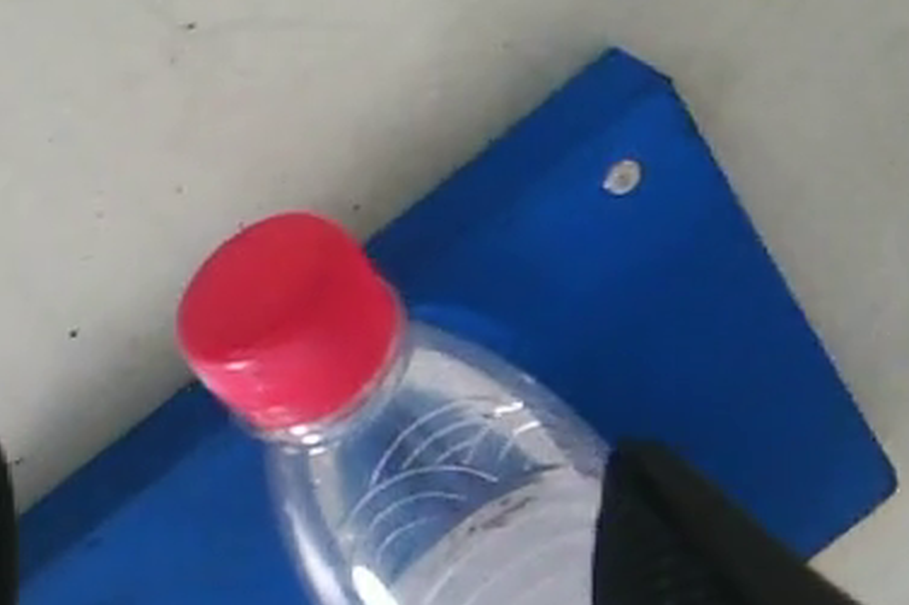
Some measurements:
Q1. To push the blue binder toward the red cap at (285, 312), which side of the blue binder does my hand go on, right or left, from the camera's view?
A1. right

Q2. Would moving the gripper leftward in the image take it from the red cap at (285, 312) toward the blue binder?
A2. no

